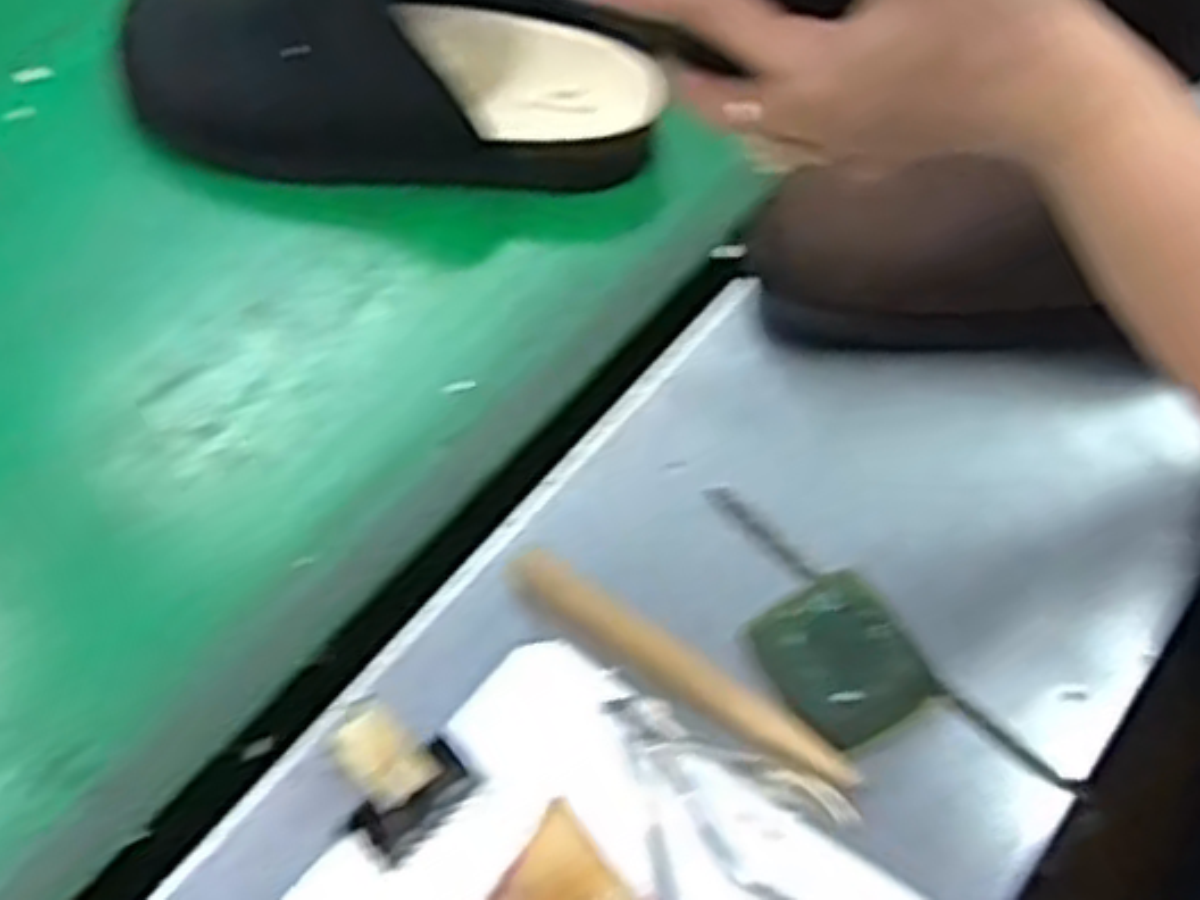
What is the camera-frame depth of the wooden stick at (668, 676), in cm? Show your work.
Opposite edges: (513, 560), (852, 785)
Actual size across the view ≈ 16.0 cm
Size in the image = √((852 − 513)² + (785 − 560)²) = 407 px
Focal length ≈ 1440 px
Distance = focal length × actual size / size in the image = 1440 × 16.0 / 407 = 56.6 cm
